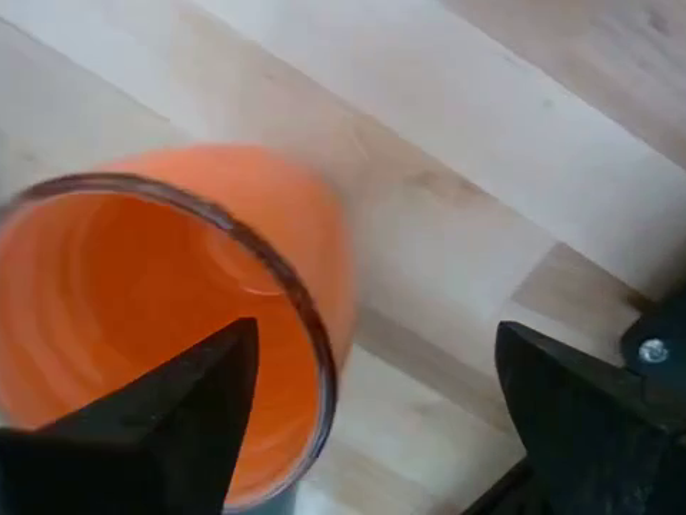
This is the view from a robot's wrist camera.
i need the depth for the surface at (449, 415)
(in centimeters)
Roughly 22.4 cm

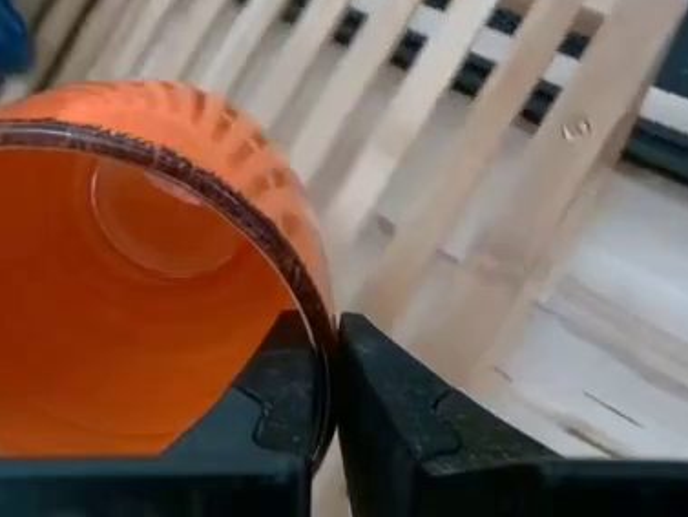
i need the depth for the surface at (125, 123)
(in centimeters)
Roughly 8.8 cm

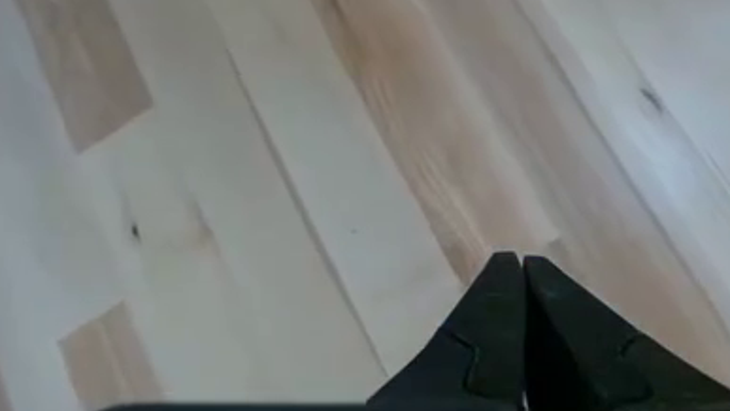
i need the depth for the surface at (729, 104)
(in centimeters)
Roughly 21.3 cm

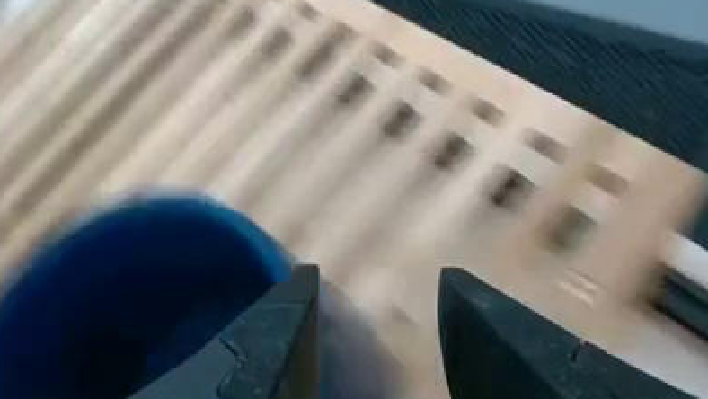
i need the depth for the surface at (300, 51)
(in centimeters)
Roughly 26.8 cm

